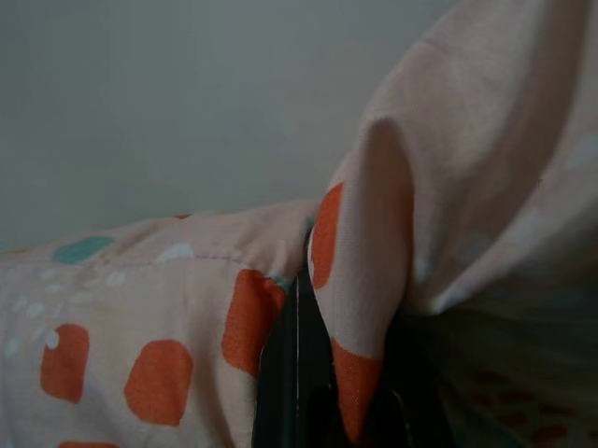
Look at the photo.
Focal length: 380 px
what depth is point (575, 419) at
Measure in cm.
8.7 centimetres

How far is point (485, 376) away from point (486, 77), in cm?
6.5 centimetres

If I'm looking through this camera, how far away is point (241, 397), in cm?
7.9 centimetres

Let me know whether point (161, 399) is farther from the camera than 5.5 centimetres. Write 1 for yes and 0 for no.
1

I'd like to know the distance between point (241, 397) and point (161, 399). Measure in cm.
1.9 centimetres

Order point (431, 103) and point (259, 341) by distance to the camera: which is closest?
point (431, 103)

